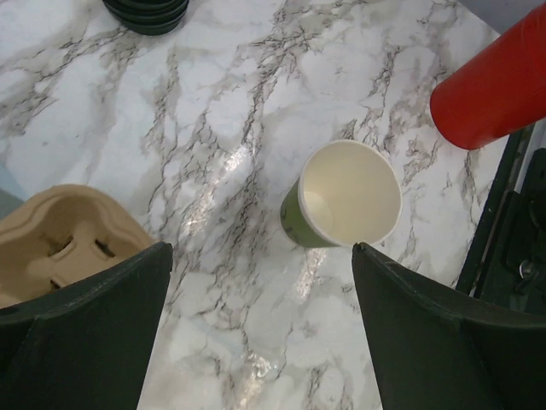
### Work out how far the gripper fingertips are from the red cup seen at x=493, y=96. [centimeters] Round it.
Close to 36 cm.

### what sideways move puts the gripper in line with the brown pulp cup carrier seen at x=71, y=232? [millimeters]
Roughly 160 mm left for the brown pulp cup carrier seen at x=71, y=232.

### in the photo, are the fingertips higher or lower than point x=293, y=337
In the photo, the fingertips appear higher than point x=293, y=337.

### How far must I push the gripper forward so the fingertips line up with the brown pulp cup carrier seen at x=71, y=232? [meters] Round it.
0.08 m in the pointing direction.

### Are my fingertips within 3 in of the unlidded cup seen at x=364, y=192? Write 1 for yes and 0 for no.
0

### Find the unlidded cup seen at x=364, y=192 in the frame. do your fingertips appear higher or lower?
The fingertips are lower in the frame.

